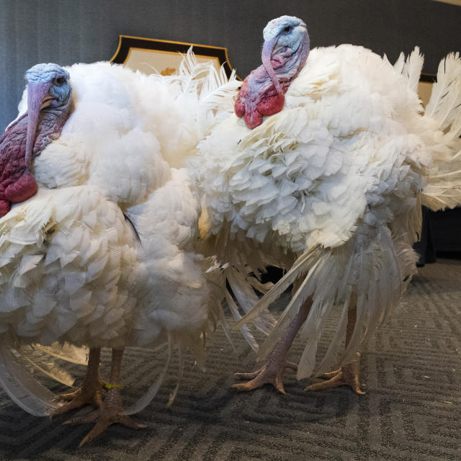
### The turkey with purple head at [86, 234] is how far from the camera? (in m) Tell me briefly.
Close to 1.197 m.

